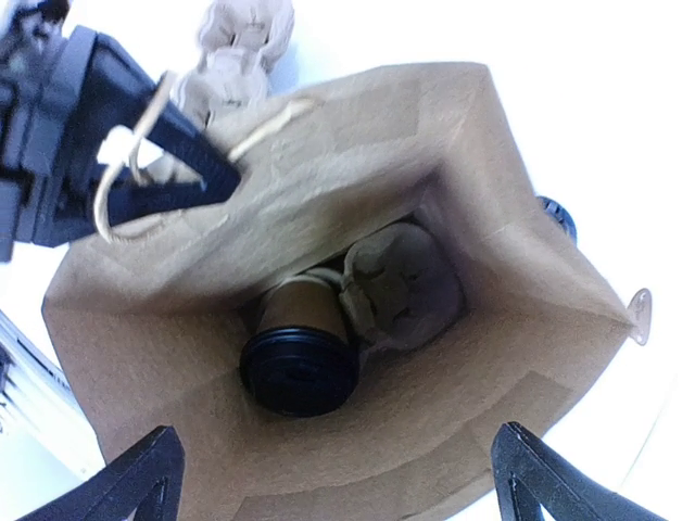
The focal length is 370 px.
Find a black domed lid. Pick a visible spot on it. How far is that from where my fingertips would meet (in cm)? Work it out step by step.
Where the fingertips would meet: pixel (337, 451), depth ≈ 9.3 cm
Black domed lid: pixel (300, 371), depth ≈ 25.3 cm
Ahead = object depth − fingertip depth = 25.3 − 9.3 = 16.0 cm
Right of the fingertips ≈ -2.7 cm
Down from the fingertips ≈ 2.5 cm
Straight-line distance = √(ahead² + right² + down²) = √(16.0² + (-2.7)² + 2.5²) = 16.4 cm
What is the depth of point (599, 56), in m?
0.390
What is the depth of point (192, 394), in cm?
19.9
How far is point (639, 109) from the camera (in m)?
0.383
